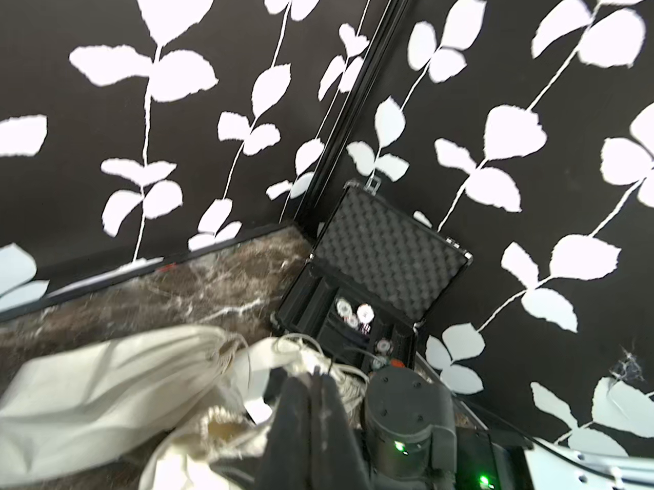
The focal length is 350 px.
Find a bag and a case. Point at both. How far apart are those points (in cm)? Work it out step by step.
Bag: pixel (85, 403), depth ≈ 41.7 cm
Case: pixel (382, 262), depth ≈ 79.5 cm
Offset in the image plane ≈ 44.8 cm
Depth offset = 79.5 - 41.7 = 37.8 cm
Straight-line distance = √(offset in the image plane² + depth offset²) = √(44.8² + 37.8²) = 58.6 cm
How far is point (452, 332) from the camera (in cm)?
79.1
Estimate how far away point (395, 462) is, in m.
0.259
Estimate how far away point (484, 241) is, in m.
0.712
